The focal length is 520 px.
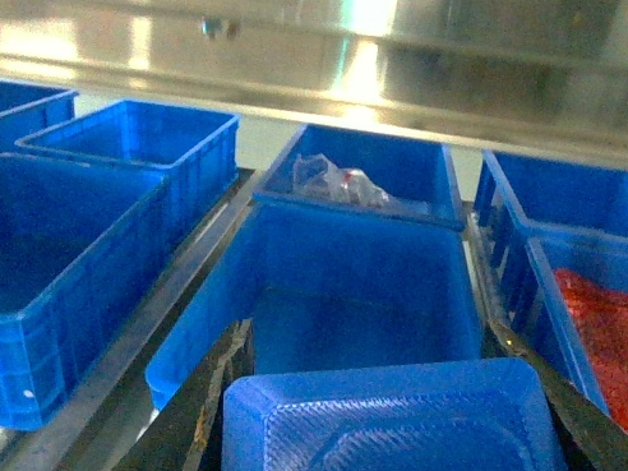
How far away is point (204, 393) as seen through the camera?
0.07 meters

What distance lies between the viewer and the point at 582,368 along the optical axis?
52.5cm

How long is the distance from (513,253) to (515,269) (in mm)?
31

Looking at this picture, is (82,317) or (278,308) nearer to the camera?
(82,317)

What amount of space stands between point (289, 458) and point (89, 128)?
1.24 meters

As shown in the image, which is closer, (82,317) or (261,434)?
(261,434)

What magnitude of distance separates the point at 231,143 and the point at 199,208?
229mm

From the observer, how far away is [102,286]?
26.96 inches

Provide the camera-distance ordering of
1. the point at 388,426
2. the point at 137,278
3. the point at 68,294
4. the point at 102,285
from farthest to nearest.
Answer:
1. the point at 137,278
2. the point at 102,285
3. the point at 68,294
4. the point at 388,426

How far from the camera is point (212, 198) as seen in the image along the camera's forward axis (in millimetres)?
1149

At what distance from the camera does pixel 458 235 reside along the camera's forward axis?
778mm

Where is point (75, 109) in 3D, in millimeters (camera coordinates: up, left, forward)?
(326, 611, 1321)

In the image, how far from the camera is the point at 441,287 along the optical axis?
799 millimetres

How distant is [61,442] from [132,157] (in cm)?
90.1

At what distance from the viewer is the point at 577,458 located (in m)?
0.07

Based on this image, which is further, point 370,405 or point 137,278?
point 137,278

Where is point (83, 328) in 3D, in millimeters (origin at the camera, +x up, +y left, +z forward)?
(-116, 287, 644)

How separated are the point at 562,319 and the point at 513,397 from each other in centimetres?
59.1

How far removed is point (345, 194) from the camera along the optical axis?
100.8cm

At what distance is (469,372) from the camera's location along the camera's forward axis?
0.07 meters

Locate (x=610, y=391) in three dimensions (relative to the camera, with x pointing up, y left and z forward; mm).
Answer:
(-186, -354, 603)

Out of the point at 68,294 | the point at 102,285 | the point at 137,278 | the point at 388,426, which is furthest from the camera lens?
the point at 137,278
